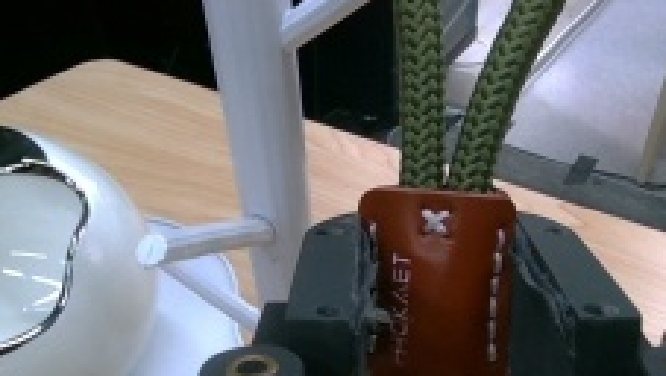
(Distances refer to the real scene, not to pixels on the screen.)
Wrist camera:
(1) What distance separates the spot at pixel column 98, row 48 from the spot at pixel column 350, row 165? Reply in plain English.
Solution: The actual distance between the spot at pixel column 98, row 48 and the spot at pixel column 350, row 165 is close to 1.01 m.
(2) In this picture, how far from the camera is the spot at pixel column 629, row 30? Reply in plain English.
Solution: Seen from the camera, the spot at pixel column 629, row 30 lies at a depth of 2.09 m.
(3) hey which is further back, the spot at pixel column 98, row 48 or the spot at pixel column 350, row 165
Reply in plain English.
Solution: Measured from the camera, the farther of the spot at pixel column 98, row 48 and the spot at pixel column 350, row 165 is the spot at pixel column 98, row 48.
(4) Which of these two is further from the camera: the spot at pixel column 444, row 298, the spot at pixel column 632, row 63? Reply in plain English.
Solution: Comparing the spot at pixel column 632, row 63 and the spot at pixel column 444, row 298, the more distant object is the spot at pixel column 632, row 63.
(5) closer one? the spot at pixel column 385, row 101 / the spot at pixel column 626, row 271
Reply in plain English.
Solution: Of the spot at pixel column 385, row 101 and the spot at pixel column 626, row 271, the shallower in depth is the spot at pixel column 626, row 271.
